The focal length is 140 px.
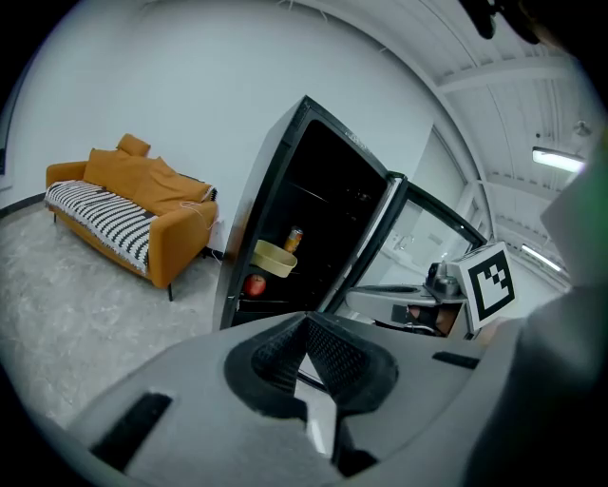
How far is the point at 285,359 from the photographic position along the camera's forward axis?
74 mm

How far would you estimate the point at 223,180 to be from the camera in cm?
97.7

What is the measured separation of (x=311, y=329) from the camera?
92 millimetres

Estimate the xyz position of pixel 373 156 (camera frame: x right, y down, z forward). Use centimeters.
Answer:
(19.0, -23.5, 33.3)

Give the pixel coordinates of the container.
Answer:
(276, 259)

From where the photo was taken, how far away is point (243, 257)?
0.312m

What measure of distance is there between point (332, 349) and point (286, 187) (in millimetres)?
584

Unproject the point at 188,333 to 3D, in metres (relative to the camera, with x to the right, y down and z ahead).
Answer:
(-0.624, 0.491, 0.577)

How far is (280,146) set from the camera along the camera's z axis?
0.239 meters

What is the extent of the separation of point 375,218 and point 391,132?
1263 millimetres

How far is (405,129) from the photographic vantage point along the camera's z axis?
102.9cm

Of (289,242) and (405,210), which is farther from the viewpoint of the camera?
(289,242)

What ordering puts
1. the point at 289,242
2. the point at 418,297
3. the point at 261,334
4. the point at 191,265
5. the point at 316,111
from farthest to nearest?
the point at 191,265
the point at 289,242
the point at 316,111
the point at 418,297
the point at 261,334

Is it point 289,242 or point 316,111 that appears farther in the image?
point 289,242

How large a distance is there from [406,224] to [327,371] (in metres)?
0.477

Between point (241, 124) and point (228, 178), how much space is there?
1.388 feet

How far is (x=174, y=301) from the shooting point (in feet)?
2.227

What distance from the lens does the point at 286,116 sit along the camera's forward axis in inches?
10.68
